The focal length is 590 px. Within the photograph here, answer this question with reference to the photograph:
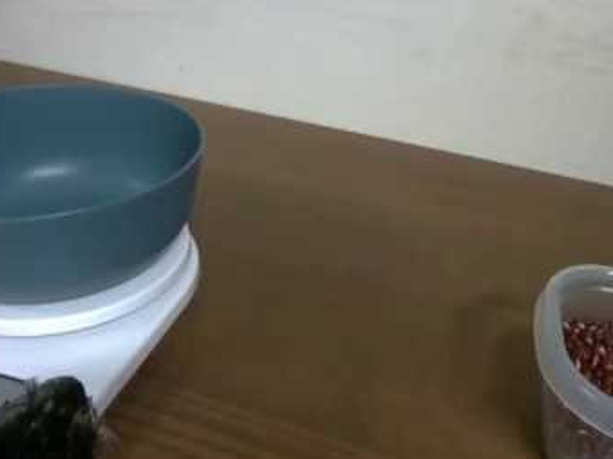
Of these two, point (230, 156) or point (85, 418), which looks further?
point (230, 156)

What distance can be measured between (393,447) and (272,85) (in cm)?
44.6

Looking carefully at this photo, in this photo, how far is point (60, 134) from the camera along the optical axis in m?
0.403

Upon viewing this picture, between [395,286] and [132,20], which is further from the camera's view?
[132,20]

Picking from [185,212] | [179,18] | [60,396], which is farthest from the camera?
[179,18]

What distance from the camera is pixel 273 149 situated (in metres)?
0.589

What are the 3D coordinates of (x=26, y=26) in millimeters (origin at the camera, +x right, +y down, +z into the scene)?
(-322, -237, 707)

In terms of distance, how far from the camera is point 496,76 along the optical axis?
0.564 meters

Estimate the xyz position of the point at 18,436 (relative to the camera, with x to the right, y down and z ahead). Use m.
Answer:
(-0.037, 0.027, 0.083)

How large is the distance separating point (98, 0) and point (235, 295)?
1.432 feet

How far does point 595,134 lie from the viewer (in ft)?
1.842

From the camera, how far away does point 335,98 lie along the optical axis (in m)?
0.630

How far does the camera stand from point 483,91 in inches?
22.66

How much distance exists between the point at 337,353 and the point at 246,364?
0.174ft

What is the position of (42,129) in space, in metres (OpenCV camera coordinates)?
(-0.169, -0.066, 0.399)

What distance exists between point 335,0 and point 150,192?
37.2 centimetres

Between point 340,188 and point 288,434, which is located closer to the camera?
point 288,434

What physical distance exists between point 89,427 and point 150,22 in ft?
2.047

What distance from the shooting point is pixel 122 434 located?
30.1 cm

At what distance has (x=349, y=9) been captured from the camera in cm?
57.8

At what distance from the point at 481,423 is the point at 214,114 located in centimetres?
45.3

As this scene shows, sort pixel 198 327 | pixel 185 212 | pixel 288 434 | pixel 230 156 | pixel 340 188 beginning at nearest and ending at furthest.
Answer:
pixel 288 434 < pixel 185 212 < pixel 198 327 < pixel 340 188 < pixel 230 156

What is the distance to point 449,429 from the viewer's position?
31.1cm
